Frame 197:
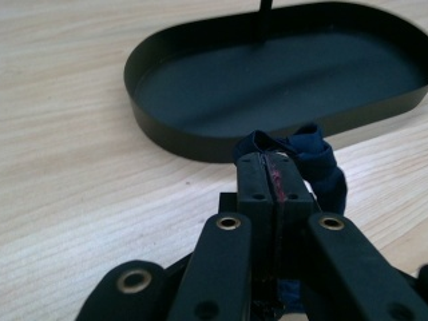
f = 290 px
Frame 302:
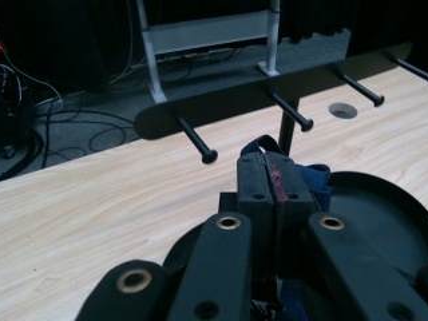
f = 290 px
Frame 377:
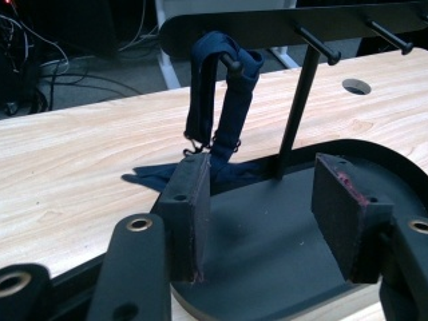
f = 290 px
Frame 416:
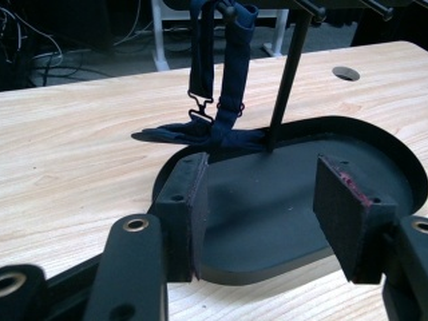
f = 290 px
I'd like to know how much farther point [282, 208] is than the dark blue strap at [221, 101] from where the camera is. 6.7 cm
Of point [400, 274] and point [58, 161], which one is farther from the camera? point [58, 161]
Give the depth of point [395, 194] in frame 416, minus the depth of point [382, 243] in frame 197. 13.7 cm
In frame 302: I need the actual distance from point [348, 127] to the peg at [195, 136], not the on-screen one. 37.6 cm
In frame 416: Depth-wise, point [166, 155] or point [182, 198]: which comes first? point [182, 198]
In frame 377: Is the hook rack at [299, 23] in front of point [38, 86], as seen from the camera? yes
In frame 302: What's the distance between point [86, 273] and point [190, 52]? 195.0 cm
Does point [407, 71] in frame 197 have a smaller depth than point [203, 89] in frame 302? yes
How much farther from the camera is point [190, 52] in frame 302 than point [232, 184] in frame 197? 184.6 cm
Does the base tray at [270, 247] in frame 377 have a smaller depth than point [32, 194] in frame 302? yes
